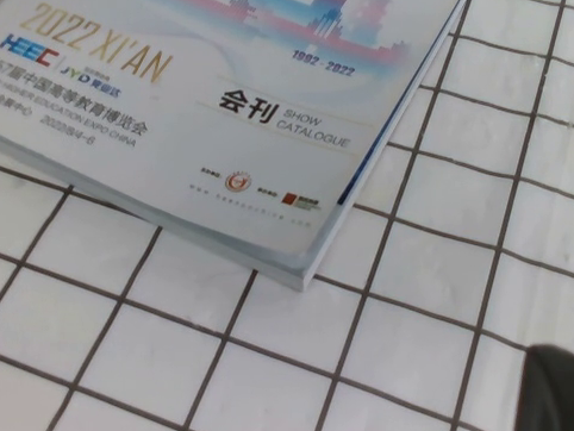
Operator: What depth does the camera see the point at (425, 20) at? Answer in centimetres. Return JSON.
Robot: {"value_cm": 39.4}
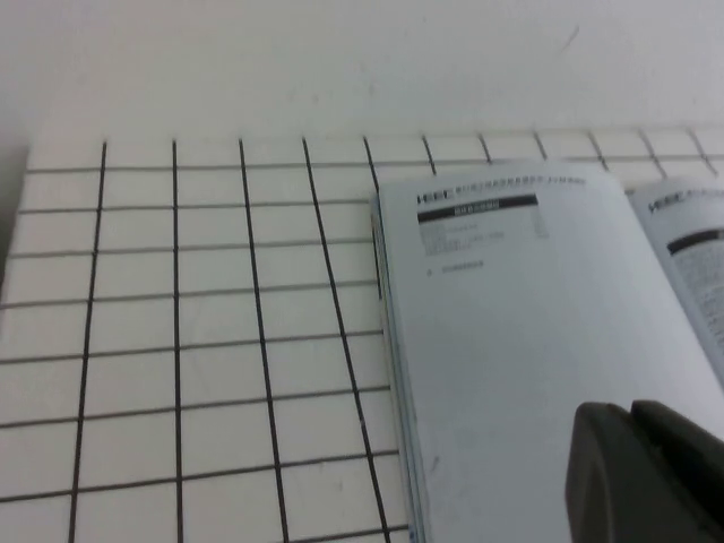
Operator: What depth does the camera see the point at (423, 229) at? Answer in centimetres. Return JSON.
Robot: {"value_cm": 48.6}
